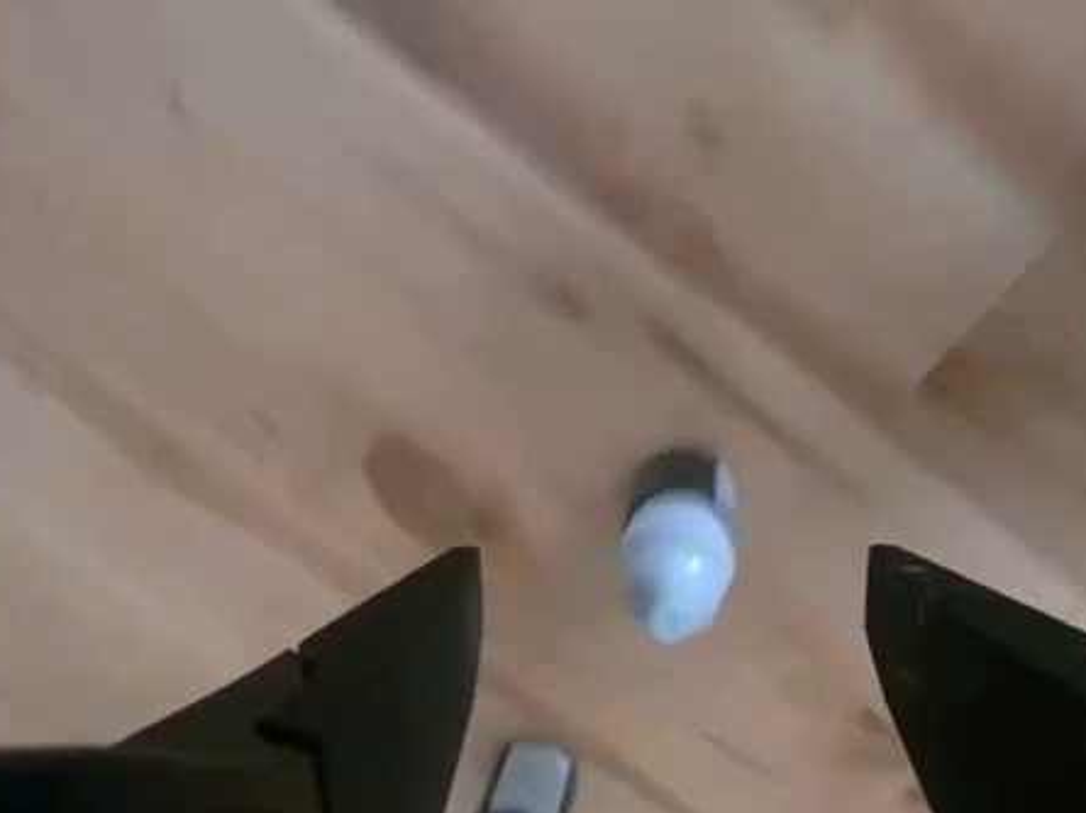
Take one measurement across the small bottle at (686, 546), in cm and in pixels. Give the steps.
Real span: about 1.7 cm
Edges: (623, 546), (733, 546)
Apparent span = 733 - 623 = 110 px
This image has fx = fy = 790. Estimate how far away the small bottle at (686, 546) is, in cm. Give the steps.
Distance from the camera = focal length * real span / apparent span = 790 * 1.7 / 110 = 12.2 cm
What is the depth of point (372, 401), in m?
0.154
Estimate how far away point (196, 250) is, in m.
0.150
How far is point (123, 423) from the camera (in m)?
0.163
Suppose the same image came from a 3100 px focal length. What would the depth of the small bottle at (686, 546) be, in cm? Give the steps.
Distance from the camera = focal length * real span / apparent span = 3100 * 1.7 / 110 = 47.9 cm
